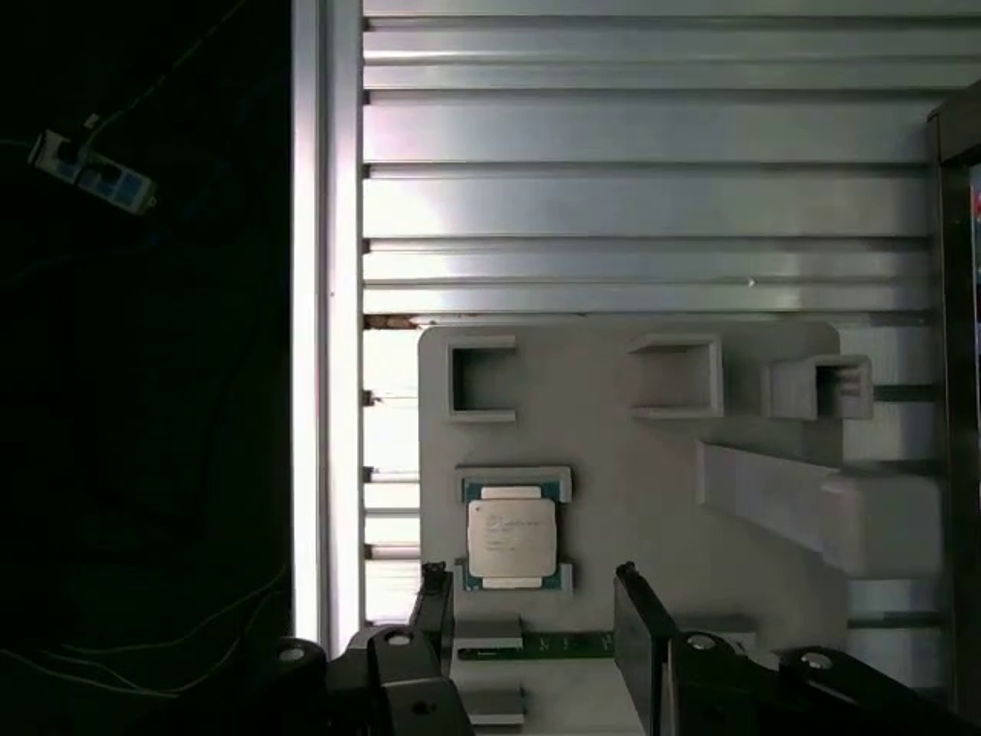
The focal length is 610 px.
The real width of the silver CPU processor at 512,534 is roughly 4.3 cm.
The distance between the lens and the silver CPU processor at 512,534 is 29.4 cm.
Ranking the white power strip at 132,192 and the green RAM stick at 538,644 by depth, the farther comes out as the white power strip.
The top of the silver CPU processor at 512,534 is 1.9 cm above the work surface.
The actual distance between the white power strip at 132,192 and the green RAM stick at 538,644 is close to 116.9 cm.
